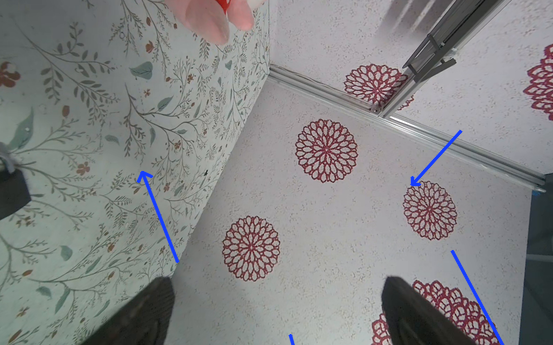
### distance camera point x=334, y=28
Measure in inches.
23.0 inches.

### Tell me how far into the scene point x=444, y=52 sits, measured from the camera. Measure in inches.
15.0 inches.

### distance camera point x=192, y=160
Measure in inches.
18.5 inches.

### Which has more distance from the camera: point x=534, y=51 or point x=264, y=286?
Point x=264, y=286.

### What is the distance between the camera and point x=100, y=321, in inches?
15.3 inches.

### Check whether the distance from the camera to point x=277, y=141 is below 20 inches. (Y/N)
N.

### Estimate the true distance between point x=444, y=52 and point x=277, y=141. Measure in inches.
19.6 inches.

